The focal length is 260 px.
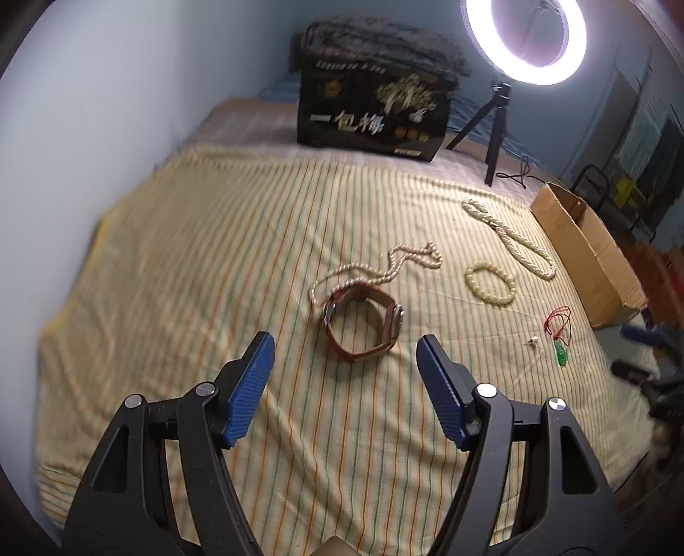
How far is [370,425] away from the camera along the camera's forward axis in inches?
6.13

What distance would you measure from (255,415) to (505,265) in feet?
0.996

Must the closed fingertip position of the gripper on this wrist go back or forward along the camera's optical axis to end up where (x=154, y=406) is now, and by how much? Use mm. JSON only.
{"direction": "back", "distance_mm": 69}

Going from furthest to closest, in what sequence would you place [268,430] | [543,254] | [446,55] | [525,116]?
[525,116], [446,55], [543,254], [268,430]

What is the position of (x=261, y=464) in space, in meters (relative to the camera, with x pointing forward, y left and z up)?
(0.127, 0.051, -0.122)

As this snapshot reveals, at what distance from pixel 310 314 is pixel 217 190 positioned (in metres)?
0.186

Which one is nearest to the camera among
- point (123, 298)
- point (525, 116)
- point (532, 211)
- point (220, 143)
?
point (123, 298)

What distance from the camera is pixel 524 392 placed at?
0.588ft

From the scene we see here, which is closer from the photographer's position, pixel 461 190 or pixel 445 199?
pixel 445 199

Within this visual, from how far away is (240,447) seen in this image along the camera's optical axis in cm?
13.1

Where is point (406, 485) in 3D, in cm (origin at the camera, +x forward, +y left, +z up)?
(12.9, -4.3, -14.4)

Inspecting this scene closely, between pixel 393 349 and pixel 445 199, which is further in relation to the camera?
pixel 445 199

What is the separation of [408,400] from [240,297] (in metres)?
0.151

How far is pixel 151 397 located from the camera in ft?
0.436

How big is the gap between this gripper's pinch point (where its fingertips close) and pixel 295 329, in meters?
0.069

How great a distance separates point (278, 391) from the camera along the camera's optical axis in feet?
0.524

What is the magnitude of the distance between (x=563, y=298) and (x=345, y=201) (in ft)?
1.038

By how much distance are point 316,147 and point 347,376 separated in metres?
0.332

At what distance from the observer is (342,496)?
0.120m

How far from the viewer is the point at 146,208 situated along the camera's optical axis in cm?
23.1

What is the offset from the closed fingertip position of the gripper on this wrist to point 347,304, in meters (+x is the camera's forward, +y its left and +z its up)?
(0.080, -0.004, 0.008)

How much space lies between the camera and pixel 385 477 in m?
0.132

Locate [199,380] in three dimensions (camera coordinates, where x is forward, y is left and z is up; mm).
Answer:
(151, 99, -76)

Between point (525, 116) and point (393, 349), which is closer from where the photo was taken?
point (393, 349)

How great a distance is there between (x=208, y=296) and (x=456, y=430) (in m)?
0.194

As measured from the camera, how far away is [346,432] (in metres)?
0.150

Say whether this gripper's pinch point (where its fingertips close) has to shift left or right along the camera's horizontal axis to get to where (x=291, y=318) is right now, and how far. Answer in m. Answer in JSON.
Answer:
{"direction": "left", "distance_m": 0.039}
